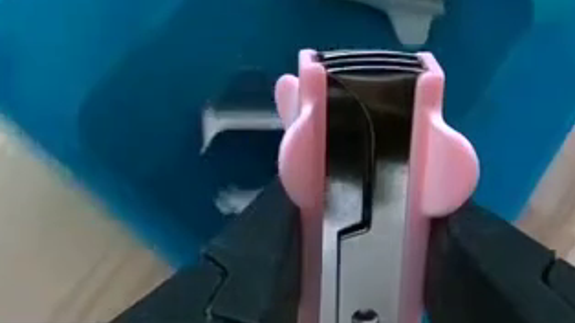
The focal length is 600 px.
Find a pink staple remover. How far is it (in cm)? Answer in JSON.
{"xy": [379, 166], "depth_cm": 8.8}
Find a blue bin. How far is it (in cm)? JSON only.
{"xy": [163, 2], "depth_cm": 20.2}
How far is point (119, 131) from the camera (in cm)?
19.5
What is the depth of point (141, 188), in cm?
19.1
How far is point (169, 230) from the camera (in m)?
0.188
